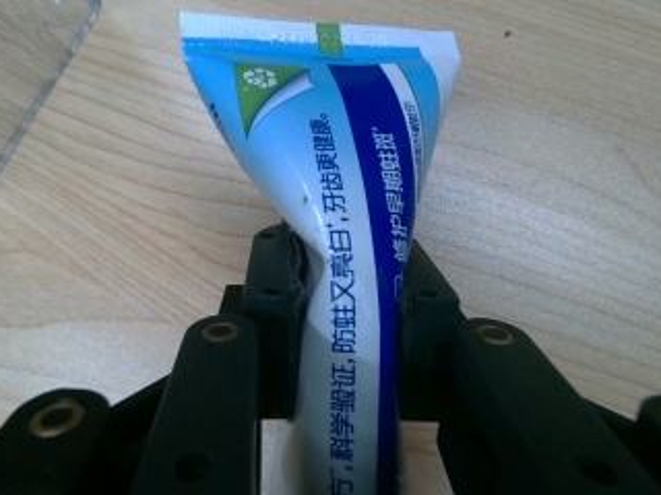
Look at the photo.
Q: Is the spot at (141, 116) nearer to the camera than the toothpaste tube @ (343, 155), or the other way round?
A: The toothpaste tube @ (343, 155).
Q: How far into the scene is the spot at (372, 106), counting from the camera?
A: 0.083 m.
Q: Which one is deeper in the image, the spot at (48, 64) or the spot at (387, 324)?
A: The spot at (48, 64).
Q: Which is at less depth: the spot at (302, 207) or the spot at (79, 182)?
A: The spot at (302, 207).
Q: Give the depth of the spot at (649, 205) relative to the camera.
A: 0.129 m.
